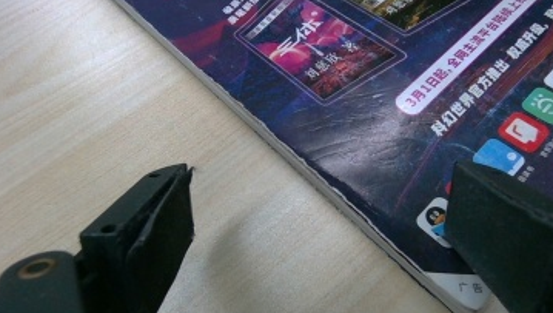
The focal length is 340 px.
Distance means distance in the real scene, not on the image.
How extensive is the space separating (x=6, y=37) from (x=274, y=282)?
19.4 cm

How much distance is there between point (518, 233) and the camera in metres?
0.064

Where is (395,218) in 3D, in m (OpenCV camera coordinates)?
(0.037, 0.019, 0.102)

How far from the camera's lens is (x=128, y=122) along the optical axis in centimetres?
14.6

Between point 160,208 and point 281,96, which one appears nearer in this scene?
point 160,208

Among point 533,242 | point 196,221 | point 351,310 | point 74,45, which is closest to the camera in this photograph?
point 533,242

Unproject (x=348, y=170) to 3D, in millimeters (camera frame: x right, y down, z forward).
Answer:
(25, 5, 112)

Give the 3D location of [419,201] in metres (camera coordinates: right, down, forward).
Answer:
(0.045, 0.014, 0.103)

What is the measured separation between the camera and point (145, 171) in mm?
133

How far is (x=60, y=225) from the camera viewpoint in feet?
0.418

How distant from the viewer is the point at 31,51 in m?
0.177

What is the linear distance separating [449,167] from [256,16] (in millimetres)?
105

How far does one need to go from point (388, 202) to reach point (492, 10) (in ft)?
0.327

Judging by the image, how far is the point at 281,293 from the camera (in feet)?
0.343

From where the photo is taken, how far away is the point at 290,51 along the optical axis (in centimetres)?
14.1

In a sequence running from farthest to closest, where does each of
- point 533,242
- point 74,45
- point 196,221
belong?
point 74,45
point 196,221
point 533,242

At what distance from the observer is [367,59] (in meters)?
0.133

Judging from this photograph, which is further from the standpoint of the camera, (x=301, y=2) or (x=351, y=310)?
(x=301, y=2)

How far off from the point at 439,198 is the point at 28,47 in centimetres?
20.7

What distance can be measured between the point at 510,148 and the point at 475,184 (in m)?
0.046

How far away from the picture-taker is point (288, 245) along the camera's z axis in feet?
0.364

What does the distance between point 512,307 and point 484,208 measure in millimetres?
21
